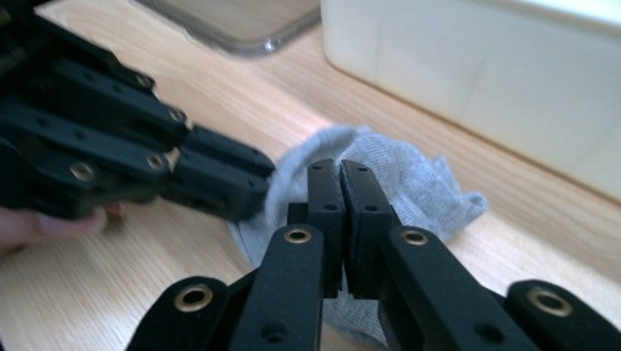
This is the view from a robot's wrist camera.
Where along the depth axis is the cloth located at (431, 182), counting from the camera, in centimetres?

11.0

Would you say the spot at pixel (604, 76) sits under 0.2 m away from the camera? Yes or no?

yes

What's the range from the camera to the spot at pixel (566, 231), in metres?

0.144

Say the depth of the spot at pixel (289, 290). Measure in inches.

2.2

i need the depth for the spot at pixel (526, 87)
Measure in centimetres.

14.1

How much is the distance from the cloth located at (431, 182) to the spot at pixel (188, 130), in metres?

0.101

